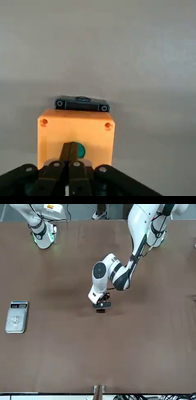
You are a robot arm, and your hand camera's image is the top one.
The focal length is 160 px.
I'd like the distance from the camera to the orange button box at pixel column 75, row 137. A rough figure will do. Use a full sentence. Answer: The orange button box at pixel column 75, row 137 appears at a camera distance of 16cm.
